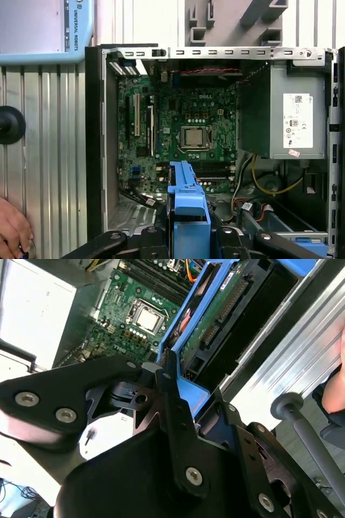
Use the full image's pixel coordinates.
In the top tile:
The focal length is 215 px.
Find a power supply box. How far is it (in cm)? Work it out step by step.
Pixel: (290, 113)
Edges: (282, 61), (282, 158)
Apparent span = 158 − 61 = 97 px
Real span ≈ 13.8 cm
Distance = focal length × real span ÷ apparent span = 215 × 13.8 ÷ 97 = 30.6 cm
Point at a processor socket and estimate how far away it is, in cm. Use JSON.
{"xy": [195, 137], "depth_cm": 43.9}
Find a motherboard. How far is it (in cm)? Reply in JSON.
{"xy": [188, 115], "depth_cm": 43.9}
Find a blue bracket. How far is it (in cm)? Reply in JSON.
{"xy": [188, 204], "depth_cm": 12.6}
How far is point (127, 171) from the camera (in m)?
0.444
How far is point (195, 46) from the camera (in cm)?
42.5
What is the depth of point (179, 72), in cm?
30.5
